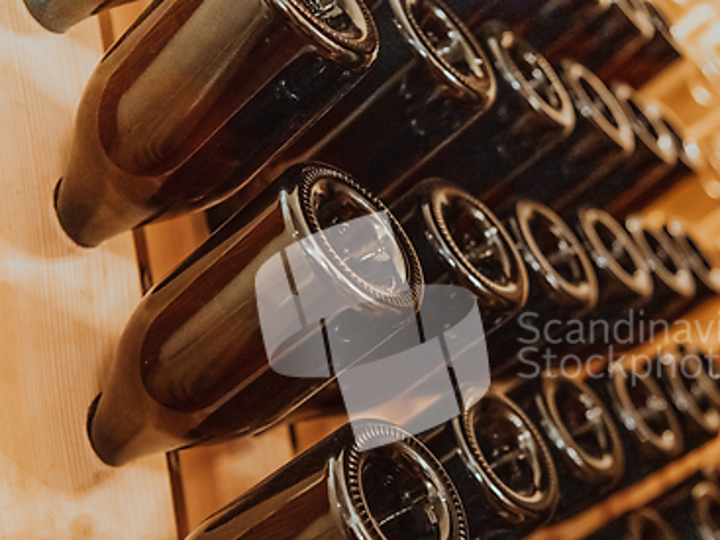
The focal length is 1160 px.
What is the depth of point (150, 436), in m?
0.61
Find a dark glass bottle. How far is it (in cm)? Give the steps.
Position in the image: (254, 319)
Edges: (97, 448), (383, 209)
Span in pixels = sqrt((383 - 97)**2 + (448 - 209)**2) = 373 px
Real span ~ 18.5 cm
Distance = focal length * real span / span in pixels = 1160 * 18.5 / 373 = 57.5 cm
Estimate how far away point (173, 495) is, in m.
0.67
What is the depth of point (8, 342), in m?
0.60
